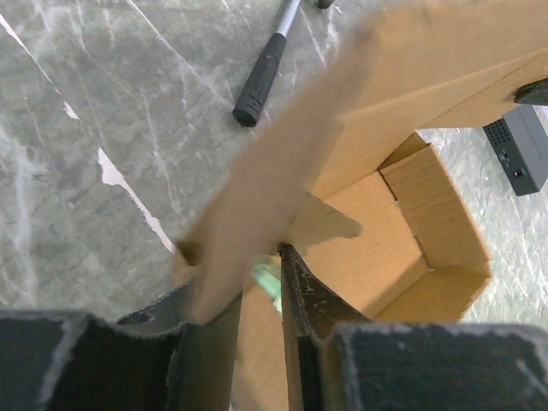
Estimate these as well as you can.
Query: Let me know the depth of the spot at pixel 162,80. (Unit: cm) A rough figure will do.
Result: The camera is 23cm from the spot at pixel 162,80.
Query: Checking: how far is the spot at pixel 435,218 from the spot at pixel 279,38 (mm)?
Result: roughly 180mm
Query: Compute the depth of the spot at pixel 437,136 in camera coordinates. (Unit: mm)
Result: 384mm or so.
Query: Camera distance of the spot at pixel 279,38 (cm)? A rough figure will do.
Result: It's about 27cm away.
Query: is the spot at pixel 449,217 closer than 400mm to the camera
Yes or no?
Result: Yes
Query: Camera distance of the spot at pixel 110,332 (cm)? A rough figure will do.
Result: Looks like 4cm.
